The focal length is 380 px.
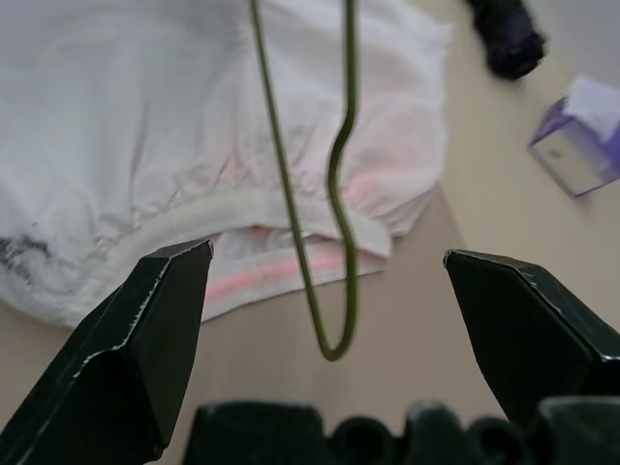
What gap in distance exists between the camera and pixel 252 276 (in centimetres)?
26.5

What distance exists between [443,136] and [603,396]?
0.315m

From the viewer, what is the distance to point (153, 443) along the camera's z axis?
0.066 m

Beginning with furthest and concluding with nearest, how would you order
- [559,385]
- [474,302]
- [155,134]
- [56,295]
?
[155,134] > [56,295] > [474,302] > [559,385]

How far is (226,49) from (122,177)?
148 mm

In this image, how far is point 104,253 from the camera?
0.211 metres

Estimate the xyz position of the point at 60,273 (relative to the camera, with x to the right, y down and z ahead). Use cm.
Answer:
(-12.7, 2.1, 19.2)

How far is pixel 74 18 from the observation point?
0.893 feet

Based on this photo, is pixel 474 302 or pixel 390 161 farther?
pixel 390 161

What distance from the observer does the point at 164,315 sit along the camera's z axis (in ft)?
0.220

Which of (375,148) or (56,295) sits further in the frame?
(375,148)

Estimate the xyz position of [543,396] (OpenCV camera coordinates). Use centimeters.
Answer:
(4.0, 2.8, 6.5)

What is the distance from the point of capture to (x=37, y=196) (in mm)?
211

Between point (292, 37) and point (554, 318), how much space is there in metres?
0.341

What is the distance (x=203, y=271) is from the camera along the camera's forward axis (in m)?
0.095

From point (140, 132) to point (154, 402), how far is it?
9.27 inches

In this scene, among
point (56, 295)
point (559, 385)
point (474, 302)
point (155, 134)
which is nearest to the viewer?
point (559, 385)

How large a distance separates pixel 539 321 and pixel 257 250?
0.715 ft

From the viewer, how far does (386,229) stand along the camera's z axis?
30.4 cm

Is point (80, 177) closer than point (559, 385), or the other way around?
point (559, 385)

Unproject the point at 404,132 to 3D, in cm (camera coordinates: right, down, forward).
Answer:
(8.2, -8.6, 32.9)

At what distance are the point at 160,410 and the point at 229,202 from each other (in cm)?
20.0

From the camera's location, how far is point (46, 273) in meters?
0.189
